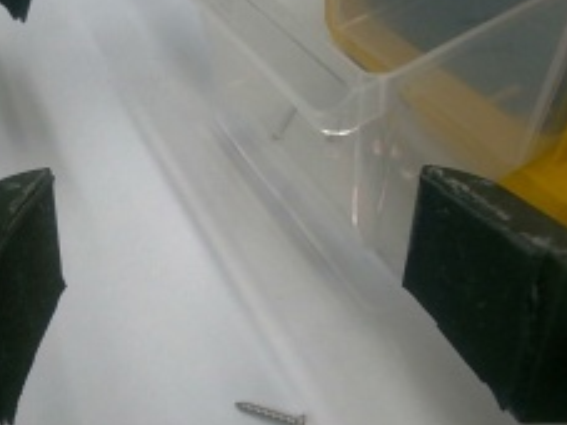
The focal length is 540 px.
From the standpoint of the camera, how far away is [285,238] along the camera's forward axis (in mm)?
231

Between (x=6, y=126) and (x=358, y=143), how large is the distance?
0.23 m

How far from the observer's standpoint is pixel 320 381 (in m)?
0.19

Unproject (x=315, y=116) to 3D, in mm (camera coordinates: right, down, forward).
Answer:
(8, -24, 139)

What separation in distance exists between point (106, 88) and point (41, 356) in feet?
0.53

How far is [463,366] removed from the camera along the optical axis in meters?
0.20

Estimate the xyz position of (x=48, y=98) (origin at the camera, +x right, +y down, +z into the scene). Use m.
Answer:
(-0.136, -0.066, 0.298)

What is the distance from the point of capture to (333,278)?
0.22 meters

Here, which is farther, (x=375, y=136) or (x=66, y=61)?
(x=66, y=61)

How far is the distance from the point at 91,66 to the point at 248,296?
18.6 cm

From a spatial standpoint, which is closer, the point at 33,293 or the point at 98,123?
the point at 33,293

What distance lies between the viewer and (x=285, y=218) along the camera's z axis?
23.7cm

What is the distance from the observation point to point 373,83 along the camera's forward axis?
13.0cm

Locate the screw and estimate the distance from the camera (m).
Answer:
[271,416], 0.185 m

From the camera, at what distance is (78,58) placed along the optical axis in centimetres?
31.9

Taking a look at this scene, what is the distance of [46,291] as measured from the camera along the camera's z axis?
87mm

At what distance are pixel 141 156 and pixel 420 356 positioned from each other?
0.16 metres

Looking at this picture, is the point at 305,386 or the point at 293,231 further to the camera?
the point at 293,231
